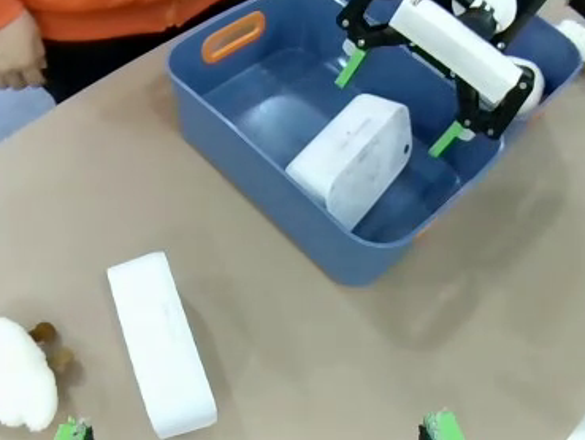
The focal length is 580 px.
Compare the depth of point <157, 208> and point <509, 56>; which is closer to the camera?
point <157, 208>
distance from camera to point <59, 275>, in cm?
roughly 48.5 cm
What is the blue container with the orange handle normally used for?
Storing or carrying things
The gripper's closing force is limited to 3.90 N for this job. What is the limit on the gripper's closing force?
3.90 N
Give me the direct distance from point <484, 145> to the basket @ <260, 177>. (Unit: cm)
roughly 21.4 cm
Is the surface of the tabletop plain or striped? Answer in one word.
Plain
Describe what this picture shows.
A robot gripper with green fingertips reaches over a blue bin holding a white object, on a tan table with other white items, while someone in orange is nearby.
